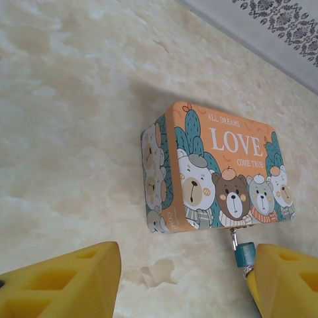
the tin near (217, 166) left or right of hand	right
the padlock near (245, 254) horizontal side vs hand	right
approach-axis distance from fingertips to the tin near (217, 166)	17.0 centimetres
